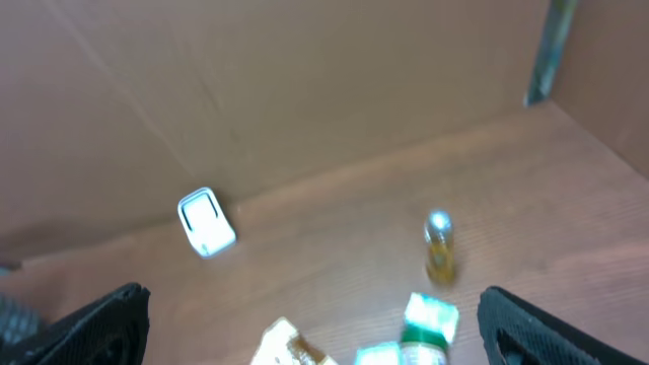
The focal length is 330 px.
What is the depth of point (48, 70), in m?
0.552
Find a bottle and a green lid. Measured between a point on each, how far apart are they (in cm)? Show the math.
Bottle: at (438, 228), depth ≈ 47.8 cm
Green lid: at (416, 334), depth ≈ 48.1 cm
Difference across the image ≈ 15.9 cm
Depth difference = 48.1 - 47.8 = 0.3 cm
Distance = √(difference across the image² + depth difference²) = √(15.9² + 0.3²) = 15.9 cm
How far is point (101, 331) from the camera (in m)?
0.072
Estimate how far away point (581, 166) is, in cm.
64.6
